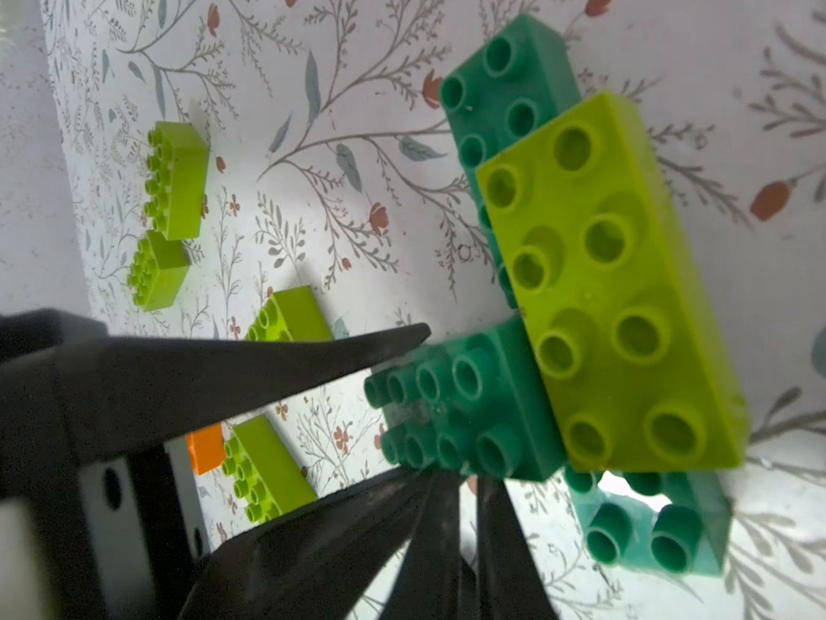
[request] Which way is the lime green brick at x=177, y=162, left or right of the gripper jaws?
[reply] My answer: left.
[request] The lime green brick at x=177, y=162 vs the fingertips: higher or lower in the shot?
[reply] The lime green brick at x=177, y=162 is higher in the shot.
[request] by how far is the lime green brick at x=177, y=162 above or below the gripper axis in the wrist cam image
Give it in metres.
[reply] Moving 0.025 m up aligns it.
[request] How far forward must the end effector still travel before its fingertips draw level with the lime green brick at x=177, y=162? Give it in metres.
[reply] About 0.184 m, forward only.
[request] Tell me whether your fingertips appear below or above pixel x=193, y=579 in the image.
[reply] In the image, the fingertips are above pixel x=193, y=579.
